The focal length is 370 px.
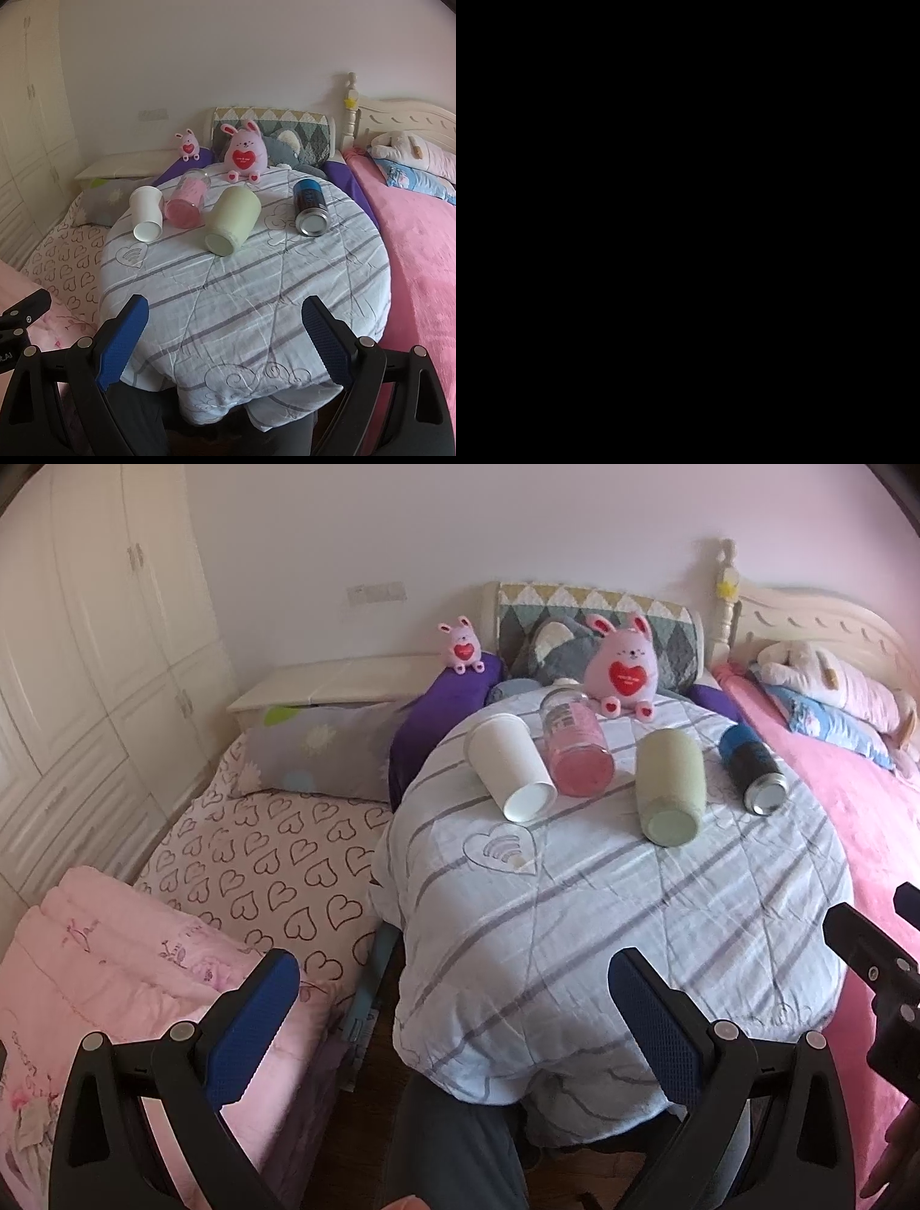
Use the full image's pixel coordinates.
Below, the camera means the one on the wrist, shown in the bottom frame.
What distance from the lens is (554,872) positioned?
306 millimetres

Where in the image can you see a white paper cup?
(512, 775)

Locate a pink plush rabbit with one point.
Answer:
(620, 667)

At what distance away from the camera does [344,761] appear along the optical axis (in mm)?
1054

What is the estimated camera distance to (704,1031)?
2.49 inches

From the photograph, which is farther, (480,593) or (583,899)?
(480,593)

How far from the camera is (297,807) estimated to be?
1070 mm

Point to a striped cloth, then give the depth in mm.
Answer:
(612, 919), 270 mm

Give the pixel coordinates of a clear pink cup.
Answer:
(578, 746)

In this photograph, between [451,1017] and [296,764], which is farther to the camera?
[296,764]

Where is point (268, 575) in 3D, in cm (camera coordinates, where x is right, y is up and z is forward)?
(-86.0, 120.6, 123.1)

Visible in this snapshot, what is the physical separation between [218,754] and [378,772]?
1.264 metres

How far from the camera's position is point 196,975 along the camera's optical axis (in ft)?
1.626

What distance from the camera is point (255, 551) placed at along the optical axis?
1.136 m

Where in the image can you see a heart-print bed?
(267,864)

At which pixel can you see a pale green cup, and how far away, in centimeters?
[669, 788], 29.1 centimeters

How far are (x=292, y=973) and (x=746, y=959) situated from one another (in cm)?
31.4

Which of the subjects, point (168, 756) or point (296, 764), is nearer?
point (296, 764)

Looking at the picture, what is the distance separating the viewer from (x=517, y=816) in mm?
346

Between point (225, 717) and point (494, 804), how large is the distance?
1937 millimetres

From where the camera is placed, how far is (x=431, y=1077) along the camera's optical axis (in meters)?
0.316

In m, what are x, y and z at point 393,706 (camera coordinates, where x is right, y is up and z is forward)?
(-0.203, 0.403, 1.096)

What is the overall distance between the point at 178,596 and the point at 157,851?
1.263 metres
